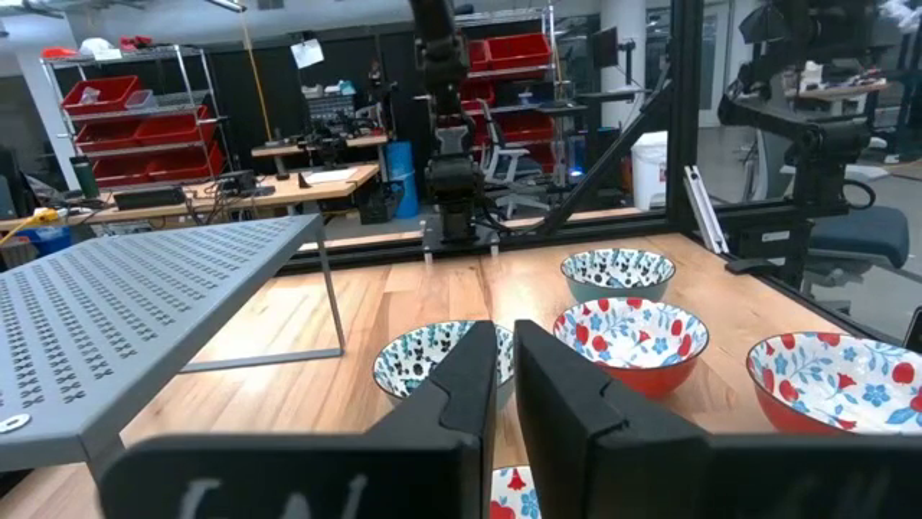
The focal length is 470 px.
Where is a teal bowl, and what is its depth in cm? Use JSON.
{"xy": [607, 273], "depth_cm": 53.9}
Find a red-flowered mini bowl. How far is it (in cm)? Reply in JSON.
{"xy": [638, 336], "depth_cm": 42.5}
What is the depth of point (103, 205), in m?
2.204
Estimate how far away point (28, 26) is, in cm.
453.7
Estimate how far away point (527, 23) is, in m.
4.432
